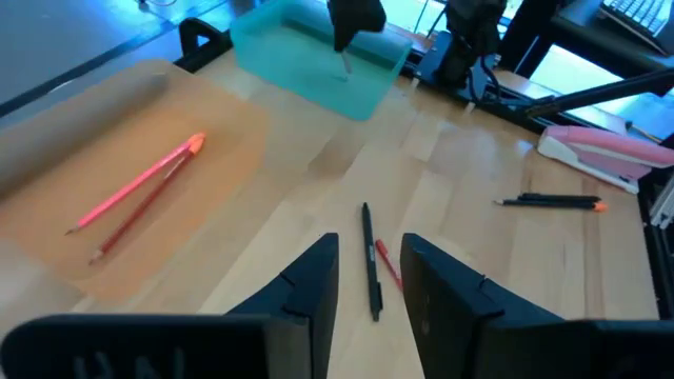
Question: Which is closest to the camera between the spot at pixel (284, 258) and the spot at pixel (104, 31)?
Answer: The spot at pixel (284, 258) is nearer.

Question: Can you measure the spot at pixel (64, 257) to the spot at pixel (67, 35)?
Answer: Somewhere around 234.7 cm.

Question: Give the 3D distance separating the spot at pixel (477, 303) and the spot at pixel (52, 294).
Answer: It's about 38.3 cm.

